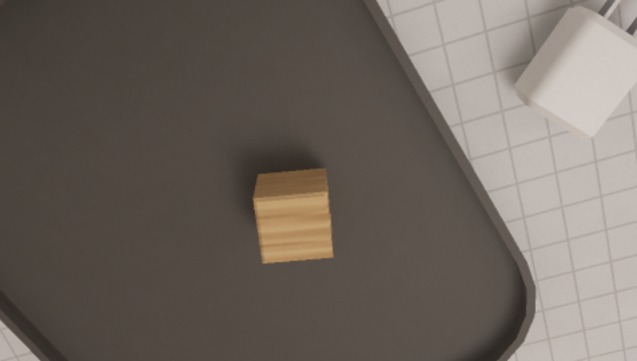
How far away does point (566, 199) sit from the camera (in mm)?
286

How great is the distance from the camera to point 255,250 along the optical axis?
0.291 metres

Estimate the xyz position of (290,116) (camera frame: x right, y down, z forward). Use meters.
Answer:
(-0.011, -0.024, 0.270)

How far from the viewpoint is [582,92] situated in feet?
0.811

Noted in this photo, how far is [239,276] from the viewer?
295 millimetres

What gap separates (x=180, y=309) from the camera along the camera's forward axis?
301 millimetres

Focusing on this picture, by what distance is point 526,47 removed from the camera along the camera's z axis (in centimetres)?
26.4

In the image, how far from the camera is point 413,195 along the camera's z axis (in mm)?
282

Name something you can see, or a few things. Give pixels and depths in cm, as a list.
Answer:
- plug [588, 64]: 24.4 cm
- tray [148, 173]: 27.8 cm
- block [293, 215]: 25.5 cm

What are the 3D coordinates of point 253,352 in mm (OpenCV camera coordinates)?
(-30, 78, 310)

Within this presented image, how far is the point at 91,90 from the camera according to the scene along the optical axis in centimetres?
26.6
